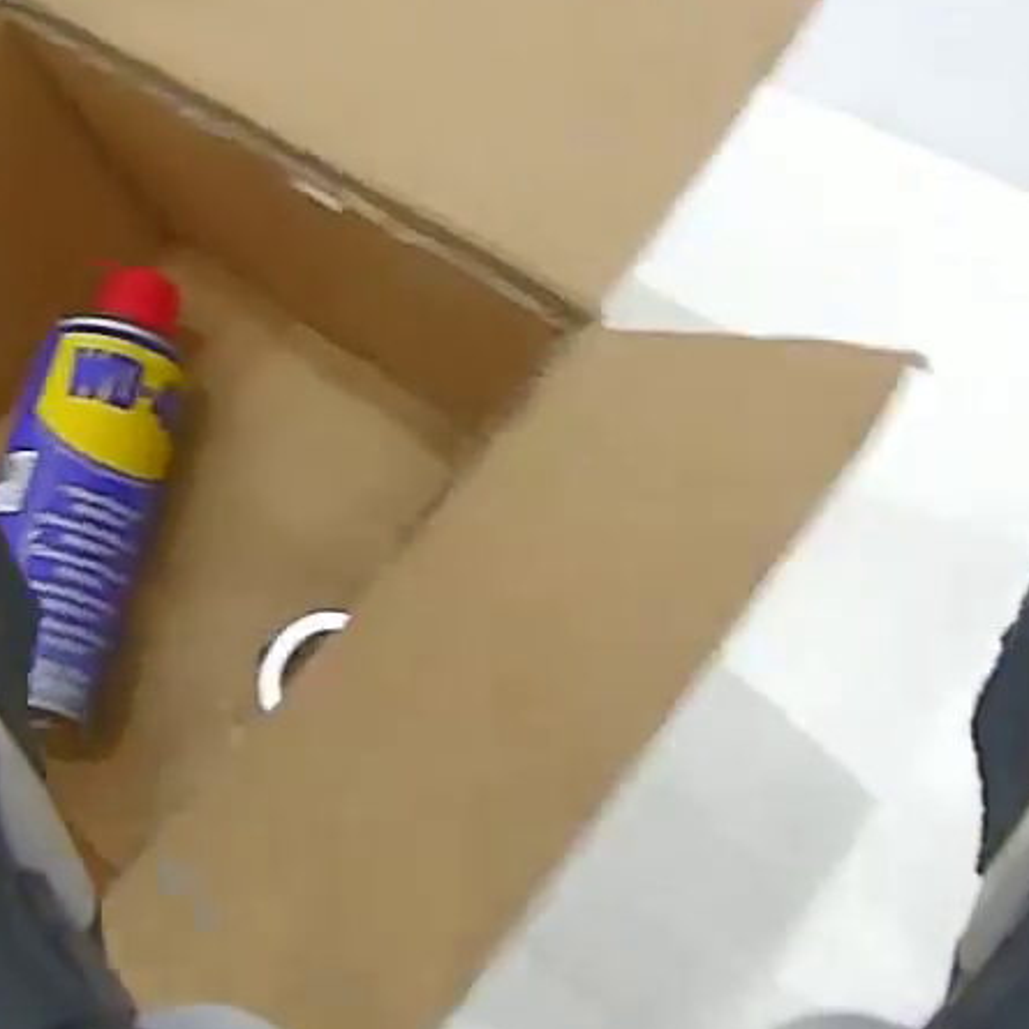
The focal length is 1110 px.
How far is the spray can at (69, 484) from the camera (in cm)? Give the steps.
True span: about 5.9 cm
Opposite edges: (4, 464), (155, 510)
Span in pixels = sqrt((155 - 4)^2 + (510 - 464)^2) = 158 px
Distance from the camera = focal length * true span / span in pixels = 1110 * 5.9 / 158 = 41.4 cm
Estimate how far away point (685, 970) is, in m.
0.360
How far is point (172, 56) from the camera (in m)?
0.388
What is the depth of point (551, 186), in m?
0.319
